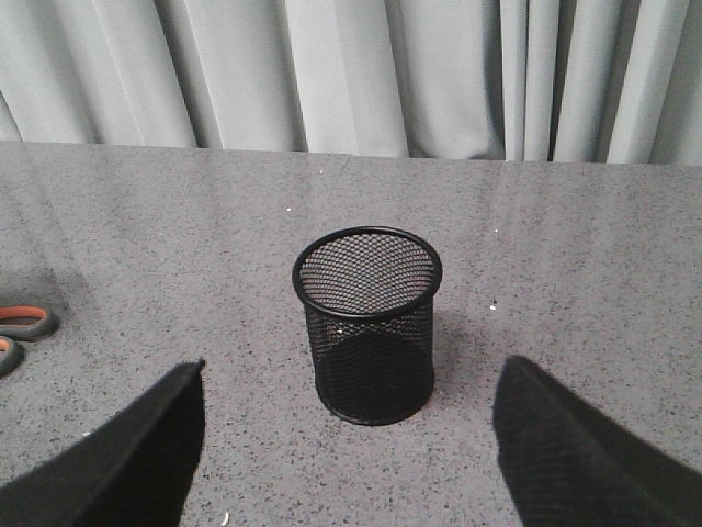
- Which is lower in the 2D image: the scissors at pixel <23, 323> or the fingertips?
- the fingertips
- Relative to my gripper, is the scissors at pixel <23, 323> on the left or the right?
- left
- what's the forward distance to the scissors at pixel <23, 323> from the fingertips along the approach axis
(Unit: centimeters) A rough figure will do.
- around 30 centimeters
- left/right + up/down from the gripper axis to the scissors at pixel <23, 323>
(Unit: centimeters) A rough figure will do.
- left by 27 centimeters, then down by 14 centimeters
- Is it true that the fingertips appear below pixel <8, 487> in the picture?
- no
